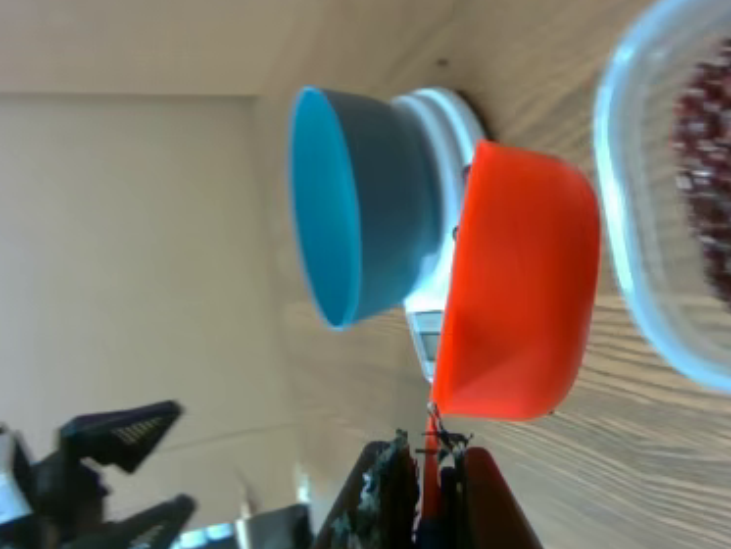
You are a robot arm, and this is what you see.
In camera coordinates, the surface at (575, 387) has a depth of 0.358 m.
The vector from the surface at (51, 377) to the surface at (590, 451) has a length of 0.979 m.
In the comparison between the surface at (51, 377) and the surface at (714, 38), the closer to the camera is the surface at (714, 38).
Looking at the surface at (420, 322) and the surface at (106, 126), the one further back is the surface at (106, 126).
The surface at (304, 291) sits 1.006 m from the camera.
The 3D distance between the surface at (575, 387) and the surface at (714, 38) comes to 0.231 m.
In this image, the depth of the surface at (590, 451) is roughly 0.352 m.
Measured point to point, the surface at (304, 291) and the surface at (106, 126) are 0.449 m apart.
